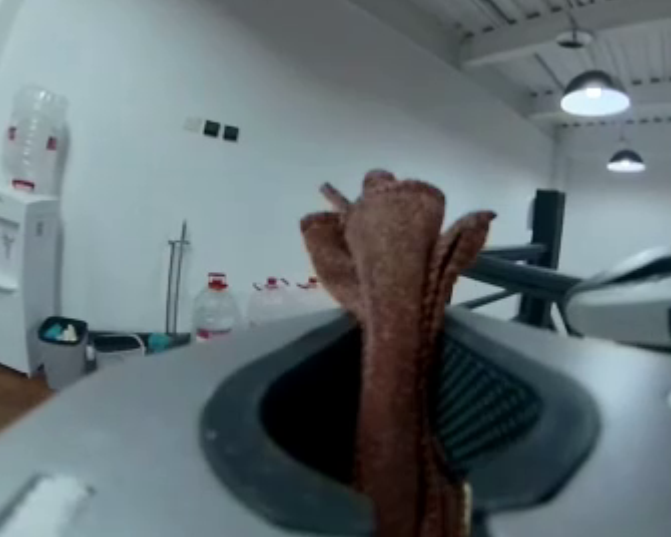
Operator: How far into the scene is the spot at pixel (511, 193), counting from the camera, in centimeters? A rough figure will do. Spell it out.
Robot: Three hundred thirty-five centimetres.
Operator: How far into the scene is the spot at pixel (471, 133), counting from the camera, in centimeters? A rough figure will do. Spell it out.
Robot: Two hundred sixty-eight centimetres.
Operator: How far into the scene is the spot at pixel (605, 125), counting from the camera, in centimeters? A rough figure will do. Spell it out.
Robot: Three hundred twenty-four centimetres.
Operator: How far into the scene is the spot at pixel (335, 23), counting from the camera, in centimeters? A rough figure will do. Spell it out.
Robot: One hundred sixty-five centimetres.
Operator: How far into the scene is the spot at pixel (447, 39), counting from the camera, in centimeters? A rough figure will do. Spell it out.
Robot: Two hundred fifteen centimetres.
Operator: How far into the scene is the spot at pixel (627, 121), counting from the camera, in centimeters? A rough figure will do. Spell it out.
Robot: Two hundred ninety-six centimetres.
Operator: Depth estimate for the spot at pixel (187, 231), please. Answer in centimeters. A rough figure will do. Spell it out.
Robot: One hundred sixty-seven centimetres.
